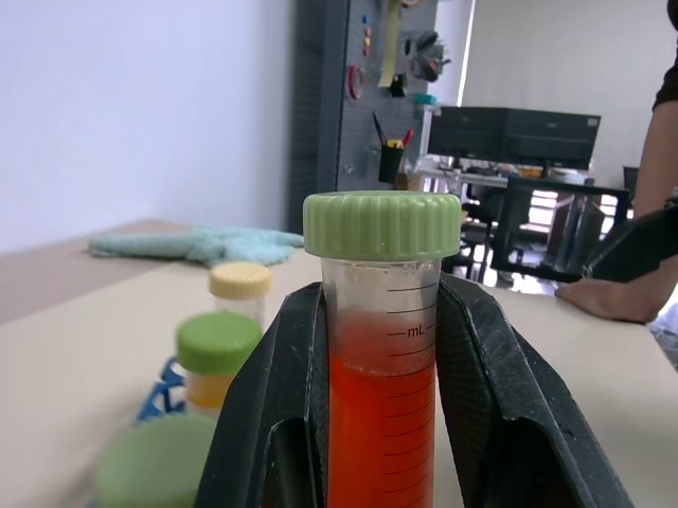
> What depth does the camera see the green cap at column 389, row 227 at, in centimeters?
7.5 centimeters
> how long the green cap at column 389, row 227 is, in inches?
1.2 inches
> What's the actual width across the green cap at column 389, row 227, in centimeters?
1.3 centimeters
